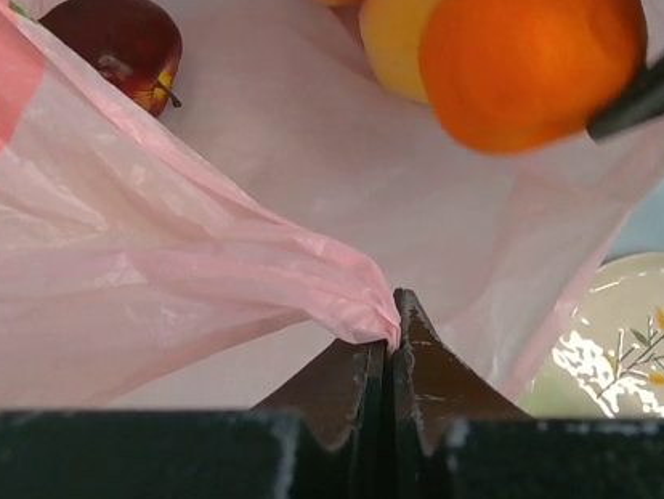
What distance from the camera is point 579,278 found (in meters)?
0.36

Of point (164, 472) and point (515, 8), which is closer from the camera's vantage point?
point (164, 472)

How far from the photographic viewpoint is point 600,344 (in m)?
0.36

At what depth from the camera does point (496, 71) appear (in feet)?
0.59

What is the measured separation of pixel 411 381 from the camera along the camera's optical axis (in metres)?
0.09

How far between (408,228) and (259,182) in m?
0.09

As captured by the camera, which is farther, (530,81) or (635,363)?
(635,363)

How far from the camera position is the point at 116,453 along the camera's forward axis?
0.04 meters

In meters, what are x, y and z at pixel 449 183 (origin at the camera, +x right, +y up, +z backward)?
(0.069, 0.039, -0.361)

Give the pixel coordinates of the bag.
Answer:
(117,259)

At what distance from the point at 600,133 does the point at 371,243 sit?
0.590 ft

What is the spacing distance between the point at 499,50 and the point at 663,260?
0.26m

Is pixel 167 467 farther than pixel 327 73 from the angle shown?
No

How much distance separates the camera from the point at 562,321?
0.35 m

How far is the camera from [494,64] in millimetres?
180

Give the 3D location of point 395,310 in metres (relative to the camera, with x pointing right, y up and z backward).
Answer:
(0.013, -0.012, -0.132)

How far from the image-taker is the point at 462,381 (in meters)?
0.09
